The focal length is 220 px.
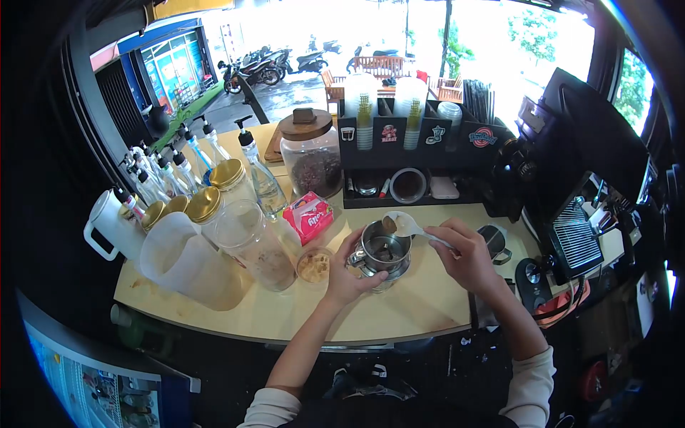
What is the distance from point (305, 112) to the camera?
0.441 m

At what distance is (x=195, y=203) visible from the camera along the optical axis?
38.1 centimetres

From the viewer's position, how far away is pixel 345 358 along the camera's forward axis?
1124 mm

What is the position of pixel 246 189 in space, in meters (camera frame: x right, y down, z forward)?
(-0.235, -0.073, 0.475)

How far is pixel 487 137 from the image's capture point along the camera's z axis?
422 millimetres

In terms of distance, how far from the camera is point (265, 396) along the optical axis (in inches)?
9.78

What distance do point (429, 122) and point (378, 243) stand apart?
0.276m

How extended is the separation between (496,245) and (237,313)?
59.5cm

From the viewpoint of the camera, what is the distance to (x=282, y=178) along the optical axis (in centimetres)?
65.6

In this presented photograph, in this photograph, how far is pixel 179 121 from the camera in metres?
3.438

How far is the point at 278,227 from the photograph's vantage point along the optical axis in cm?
55.5

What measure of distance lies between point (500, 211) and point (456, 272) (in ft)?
1.259

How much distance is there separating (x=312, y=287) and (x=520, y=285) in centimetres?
51.1

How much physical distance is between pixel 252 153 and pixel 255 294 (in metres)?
0.306

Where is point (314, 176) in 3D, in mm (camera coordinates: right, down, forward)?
(-82, -114, 552)

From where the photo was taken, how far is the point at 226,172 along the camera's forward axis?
550mm

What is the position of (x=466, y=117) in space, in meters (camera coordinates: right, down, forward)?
(0.291, -0.253, 0.434)
